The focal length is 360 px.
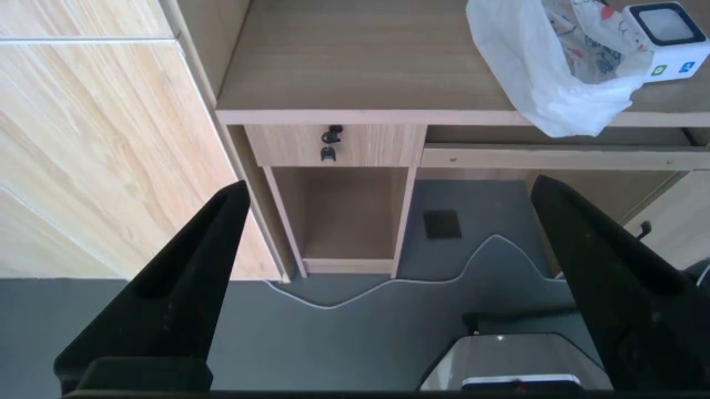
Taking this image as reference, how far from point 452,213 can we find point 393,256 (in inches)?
13.59

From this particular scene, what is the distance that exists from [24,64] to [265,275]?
70.6 cm

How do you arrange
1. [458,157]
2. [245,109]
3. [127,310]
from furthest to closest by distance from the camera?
[458,157], [245,109], [127,310]

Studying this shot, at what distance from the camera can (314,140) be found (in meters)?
0.613

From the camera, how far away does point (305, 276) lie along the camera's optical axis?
1166 millimetres

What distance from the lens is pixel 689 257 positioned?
977mm

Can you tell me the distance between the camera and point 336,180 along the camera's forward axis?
122.9 cm

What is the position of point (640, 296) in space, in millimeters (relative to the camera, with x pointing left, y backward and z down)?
(-65, -82, 20)

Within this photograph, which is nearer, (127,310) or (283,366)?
(127,310)

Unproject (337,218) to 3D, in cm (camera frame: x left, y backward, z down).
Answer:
(4.4, -114.2, 3.5)

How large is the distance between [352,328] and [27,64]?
918mm

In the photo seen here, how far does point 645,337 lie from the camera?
81mm

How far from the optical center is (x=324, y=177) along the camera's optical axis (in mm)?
1232

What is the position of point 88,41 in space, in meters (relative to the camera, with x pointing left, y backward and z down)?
(0.335, -0.462, -0.212)

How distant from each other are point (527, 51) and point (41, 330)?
143.9cm

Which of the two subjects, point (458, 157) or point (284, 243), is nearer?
point (458, 157)

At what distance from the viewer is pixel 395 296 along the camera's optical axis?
113.3 centimetres

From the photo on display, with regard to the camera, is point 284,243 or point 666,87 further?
point 284,243

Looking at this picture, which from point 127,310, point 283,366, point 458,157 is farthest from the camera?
point 283,366

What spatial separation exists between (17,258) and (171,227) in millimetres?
546

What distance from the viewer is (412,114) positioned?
556 mm

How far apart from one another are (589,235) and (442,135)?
57.1 centimetres

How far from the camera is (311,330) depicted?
42.45 inches
